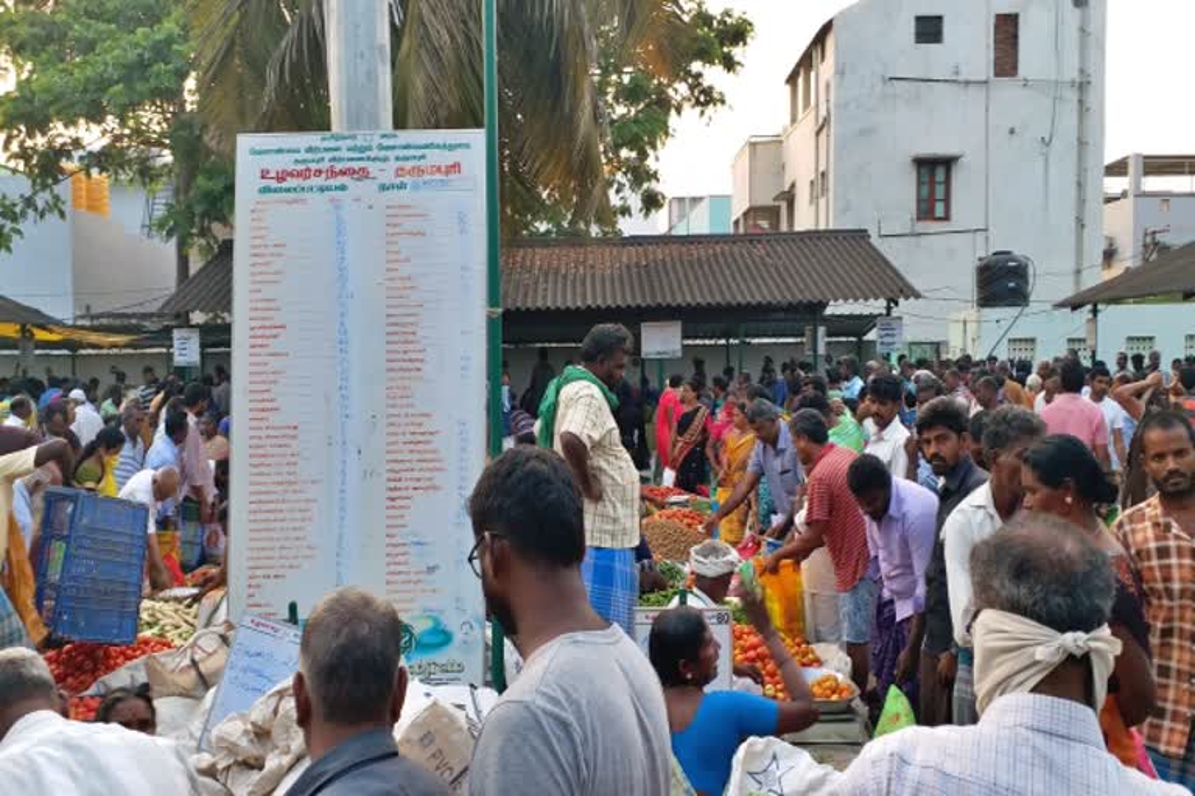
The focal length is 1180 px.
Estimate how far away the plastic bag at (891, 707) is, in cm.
471.9
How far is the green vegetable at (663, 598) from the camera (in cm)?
822.7
